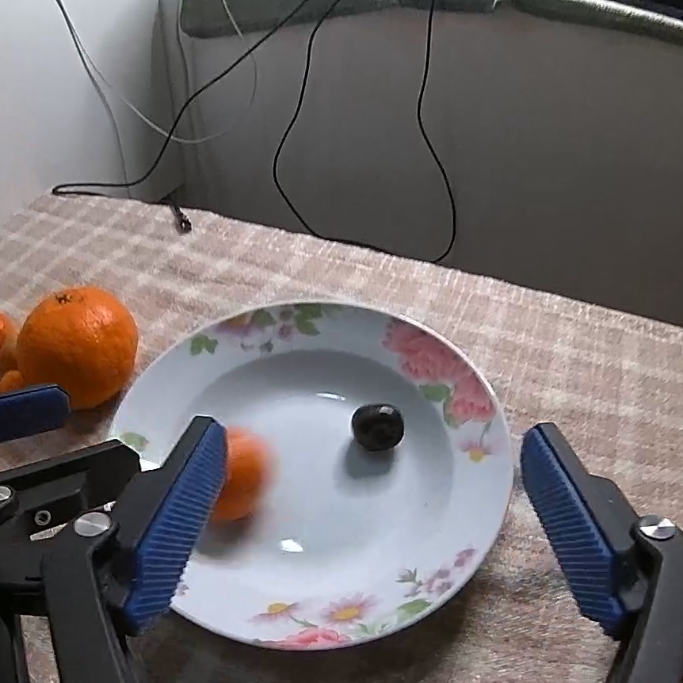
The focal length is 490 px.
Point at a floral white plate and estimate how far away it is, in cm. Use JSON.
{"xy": [478, 482], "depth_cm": 19.0}
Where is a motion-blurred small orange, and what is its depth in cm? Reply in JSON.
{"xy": [243, 474], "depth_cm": 17.8}
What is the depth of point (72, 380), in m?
0.217
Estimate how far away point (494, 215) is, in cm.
59.6
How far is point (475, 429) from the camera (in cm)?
21.1
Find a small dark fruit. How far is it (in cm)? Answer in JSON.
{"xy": [378, 426], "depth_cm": 21.7}
